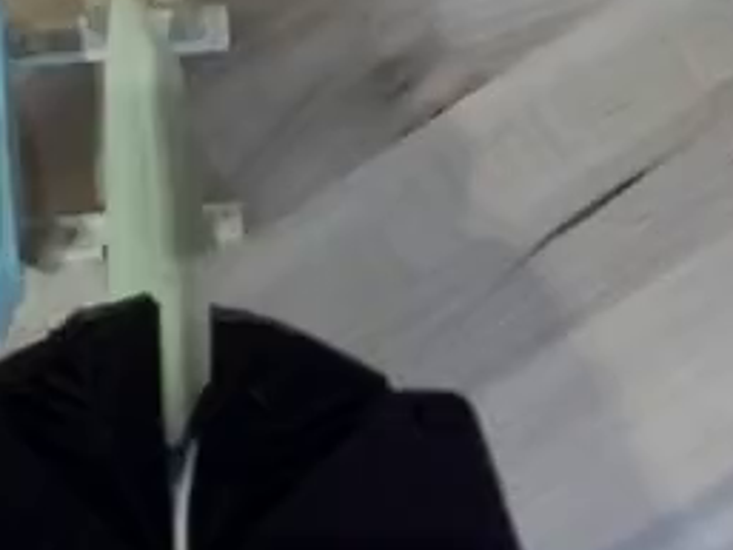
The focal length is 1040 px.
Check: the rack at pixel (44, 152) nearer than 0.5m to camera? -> yes
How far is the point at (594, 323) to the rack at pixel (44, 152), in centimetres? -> around 20.6cm
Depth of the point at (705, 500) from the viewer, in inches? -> around 16.2in
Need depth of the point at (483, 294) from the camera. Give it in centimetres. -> around 38.9cm
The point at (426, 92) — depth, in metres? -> around 0.375m
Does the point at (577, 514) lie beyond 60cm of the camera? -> no
